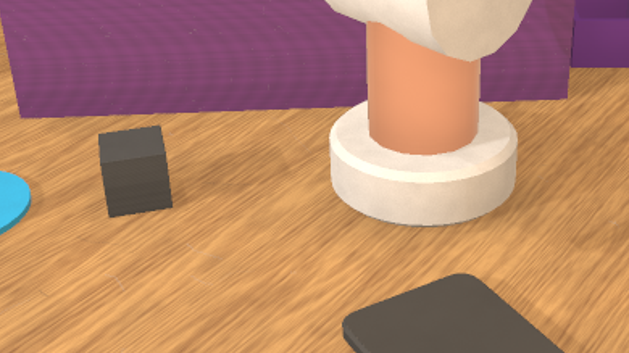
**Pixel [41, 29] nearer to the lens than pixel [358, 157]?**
Nope

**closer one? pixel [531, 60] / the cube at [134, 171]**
The cube at [134, 171]

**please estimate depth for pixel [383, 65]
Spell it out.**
Fifty-two centimetres

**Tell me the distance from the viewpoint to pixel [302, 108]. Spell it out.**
Sixty-seven centimetres

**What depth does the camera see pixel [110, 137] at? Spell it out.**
Fifty-six centimetres

